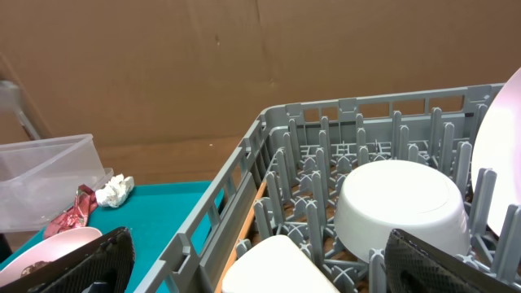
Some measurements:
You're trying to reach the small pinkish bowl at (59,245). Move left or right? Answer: Pretty sure it's left.
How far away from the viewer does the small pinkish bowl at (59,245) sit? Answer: Approximately 35.1 cm.
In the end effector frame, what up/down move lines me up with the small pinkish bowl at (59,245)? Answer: It's 19.7 cm down.
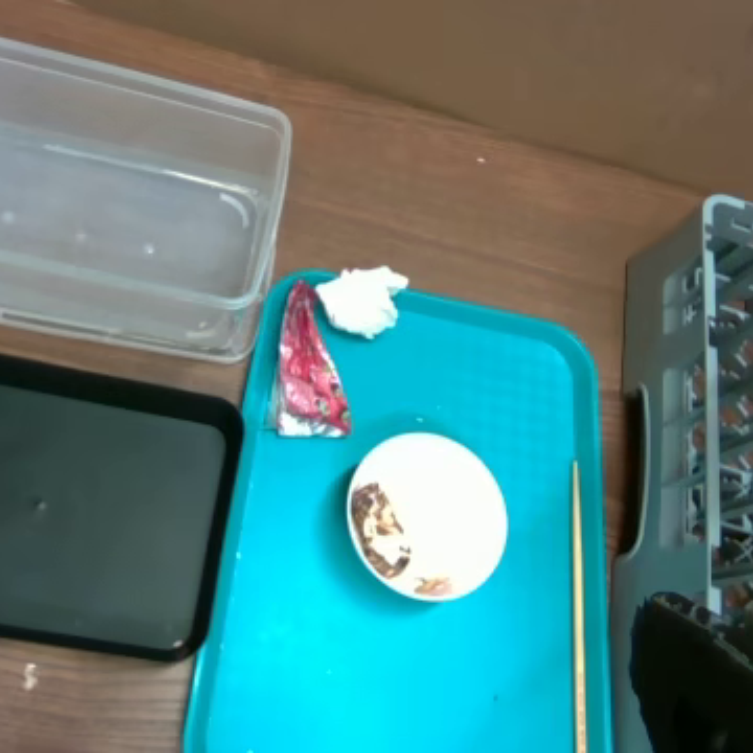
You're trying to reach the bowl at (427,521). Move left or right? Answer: Pretty sure it's right.
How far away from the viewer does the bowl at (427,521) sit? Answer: Approximately 51.5 cm.
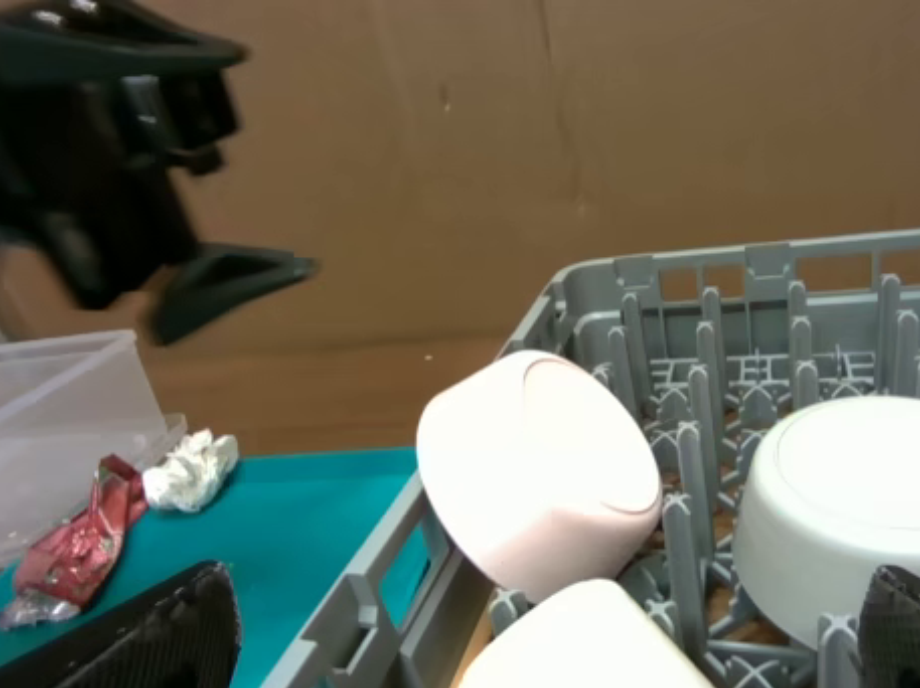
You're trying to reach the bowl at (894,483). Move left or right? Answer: Pretty sure it's right.
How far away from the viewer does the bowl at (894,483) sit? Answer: Approximately 22.6 cm.
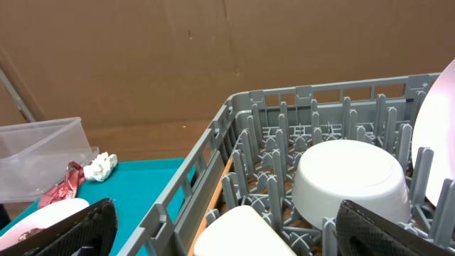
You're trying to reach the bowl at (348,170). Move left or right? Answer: Pretty sure it's right.
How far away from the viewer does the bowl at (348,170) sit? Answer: Approximately 22.7 cm.
